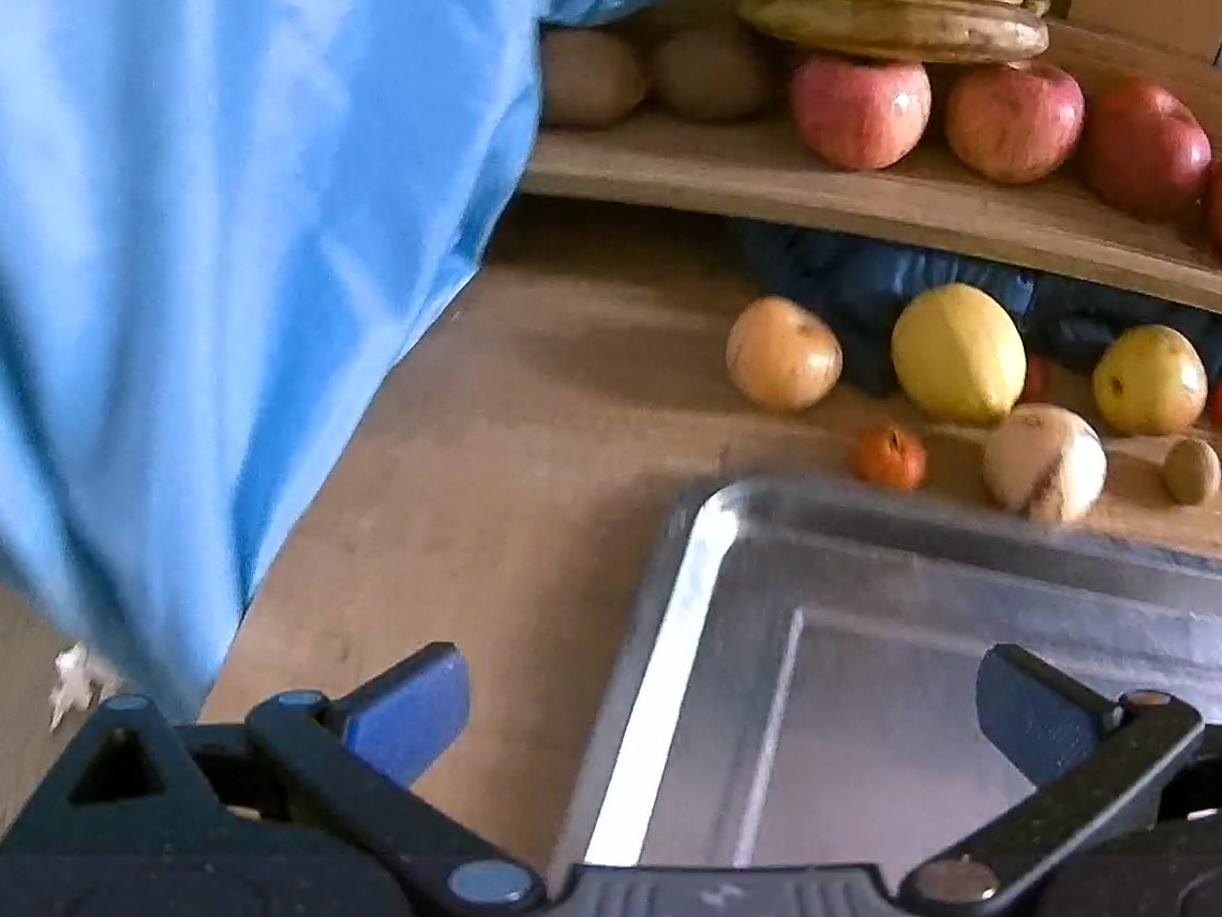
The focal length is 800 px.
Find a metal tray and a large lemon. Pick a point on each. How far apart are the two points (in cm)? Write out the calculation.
Metal tray: pixel (784, 713), depth ~ 25.3 cm
Large lemon: pixel (957, 345), depth ~ 30.5 cm
Offset across the image ~ 14.9 cm
Depth offset = 30.5 - 25.3 = 5.2 cm
Straight-line distance = sqrt(offset across the image**2 + depth offset**2) = sqrt(14.9**2 + 5.2**2) = 15.8 cm
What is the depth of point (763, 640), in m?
0.270
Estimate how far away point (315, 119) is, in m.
0.260
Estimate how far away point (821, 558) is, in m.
0.291
